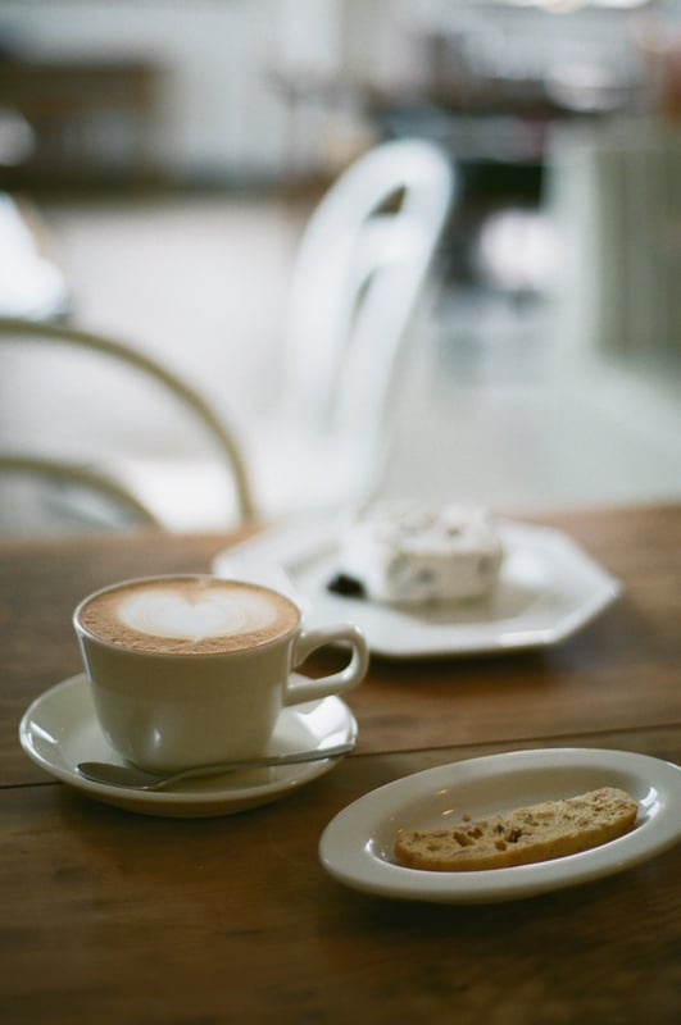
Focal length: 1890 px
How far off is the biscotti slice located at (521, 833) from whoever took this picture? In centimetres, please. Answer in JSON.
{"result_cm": 77}
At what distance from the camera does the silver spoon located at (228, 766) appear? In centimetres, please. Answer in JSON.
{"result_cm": 80}
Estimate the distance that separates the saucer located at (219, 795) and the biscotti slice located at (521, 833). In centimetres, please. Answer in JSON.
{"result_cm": 13}
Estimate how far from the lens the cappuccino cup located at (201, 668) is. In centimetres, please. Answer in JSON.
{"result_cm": 79}
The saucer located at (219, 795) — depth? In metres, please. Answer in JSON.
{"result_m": 0.79}
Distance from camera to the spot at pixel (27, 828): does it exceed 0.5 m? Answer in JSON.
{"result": true}
